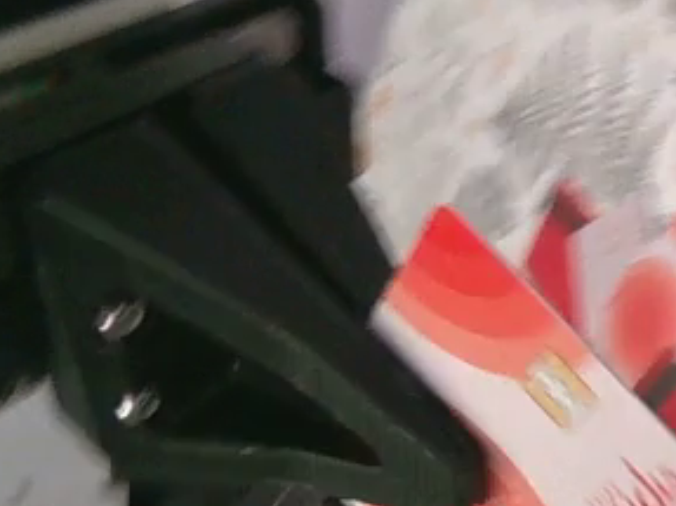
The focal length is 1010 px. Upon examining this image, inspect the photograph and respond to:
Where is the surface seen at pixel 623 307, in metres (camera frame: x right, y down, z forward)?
(0.120, 0.024, 0.419)

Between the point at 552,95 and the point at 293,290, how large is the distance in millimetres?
369

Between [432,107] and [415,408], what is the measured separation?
0.490 metres

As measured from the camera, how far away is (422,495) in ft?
0.515

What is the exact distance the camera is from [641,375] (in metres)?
0.399

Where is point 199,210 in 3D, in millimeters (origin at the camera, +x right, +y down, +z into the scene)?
(-20, -7, 163)

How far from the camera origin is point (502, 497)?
151mm

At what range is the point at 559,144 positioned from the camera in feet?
1.593

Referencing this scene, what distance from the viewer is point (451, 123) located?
0.600 meters

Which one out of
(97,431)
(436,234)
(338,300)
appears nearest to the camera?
(436,234)

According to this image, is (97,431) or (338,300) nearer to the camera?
(338,300)

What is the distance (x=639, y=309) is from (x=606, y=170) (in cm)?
7.2

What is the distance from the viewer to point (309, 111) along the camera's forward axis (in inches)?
7.01

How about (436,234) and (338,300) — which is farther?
(338,300)

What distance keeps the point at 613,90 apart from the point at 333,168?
0.309 meters

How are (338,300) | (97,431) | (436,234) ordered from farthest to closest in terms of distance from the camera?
(97,431) → (338,300) → (436,234)

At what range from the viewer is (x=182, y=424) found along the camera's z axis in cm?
19.0

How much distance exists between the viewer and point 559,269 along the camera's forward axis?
1.540 feet

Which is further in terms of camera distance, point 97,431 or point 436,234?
point 97,431

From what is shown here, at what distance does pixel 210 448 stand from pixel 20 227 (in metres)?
0.047

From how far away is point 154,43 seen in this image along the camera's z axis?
0.616ft

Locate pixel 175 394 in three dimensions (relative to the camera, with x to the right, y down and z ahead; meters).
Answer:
(-0.026, 0.024, 0.191)

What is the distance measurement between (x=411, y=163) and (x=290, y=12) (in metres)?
0.444
